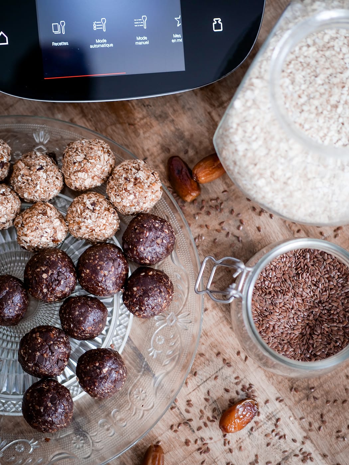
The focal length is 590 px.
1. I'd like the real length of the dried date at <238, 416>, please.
About 3 cm, I think.
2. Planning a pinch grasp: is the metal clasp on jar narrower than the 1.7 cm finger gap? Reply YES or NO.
NO
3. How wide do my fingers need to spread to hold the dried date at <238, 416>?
I'd say 2 cm.
